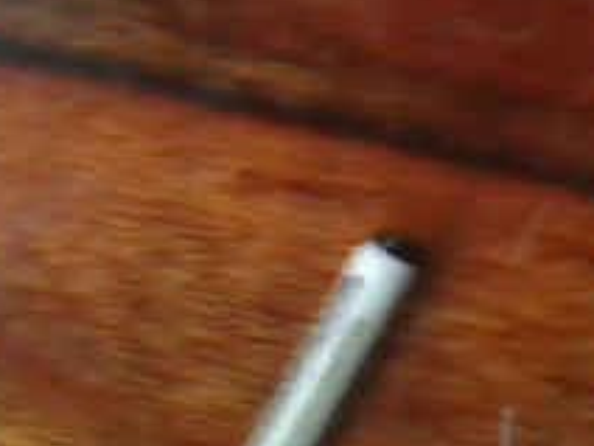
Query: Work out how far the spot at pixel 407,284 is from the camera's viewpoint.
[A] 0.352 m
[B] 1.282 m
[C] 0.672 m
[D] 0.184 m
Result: A
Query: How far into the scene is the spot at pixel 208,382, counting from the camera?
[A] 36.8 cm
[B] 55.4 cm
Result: A
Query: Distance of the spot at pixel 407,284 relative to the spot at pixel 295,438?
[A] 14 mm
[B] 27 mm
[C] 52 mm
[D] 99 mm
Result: C
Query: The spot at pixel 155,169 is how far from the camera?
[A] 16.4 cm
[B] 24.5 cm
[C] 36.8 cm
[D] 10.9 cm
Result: C
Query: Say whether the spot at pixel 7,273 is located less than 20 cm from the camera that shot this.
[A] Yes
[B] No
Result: B
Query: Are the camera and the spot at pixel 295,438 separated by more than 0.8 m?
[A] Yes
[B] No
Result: B
